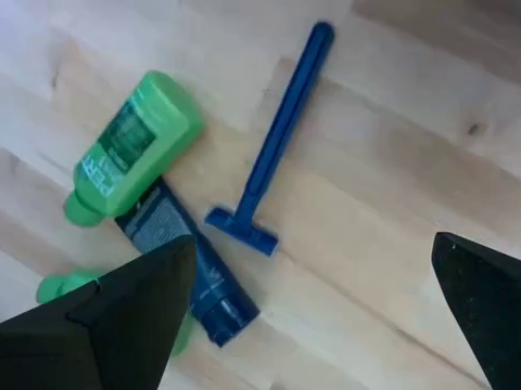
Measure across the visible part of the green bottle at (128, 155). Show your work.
Real size ≈ 3.5 cm
Edges: (101, 134), (157, 177)
Size in pixels = √((157 - 101)² + (177 - 134)²) = 71 px
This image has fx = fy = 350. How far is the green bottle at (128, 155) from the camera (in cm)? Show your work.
Distance from the camera = focal length × real size / size in pixels = 350 × 3.5 / 71 = 17.3 cm
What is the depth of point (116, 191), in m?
0.184
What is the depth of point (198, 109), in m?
0.183
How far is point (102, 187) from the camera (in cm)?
18.4
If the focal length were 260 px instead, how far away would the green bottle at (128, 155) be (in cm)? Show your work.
Distance from the camera = focal length × real size / size in pixels = 260 × 3.5 / 71 = 12.8 cm
